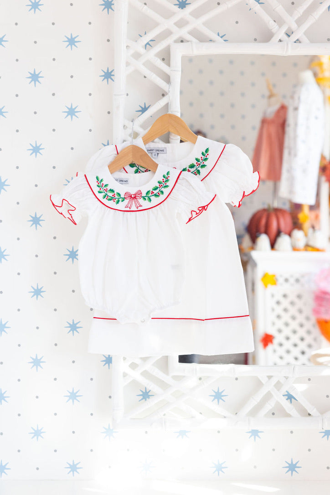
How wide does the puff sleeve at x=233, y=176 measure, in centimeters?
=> 12 cm
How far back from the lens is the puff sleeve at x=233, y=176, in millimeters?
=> 1481 mm
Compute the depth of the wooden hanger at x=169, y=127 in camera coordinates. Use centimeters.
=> 152 cm
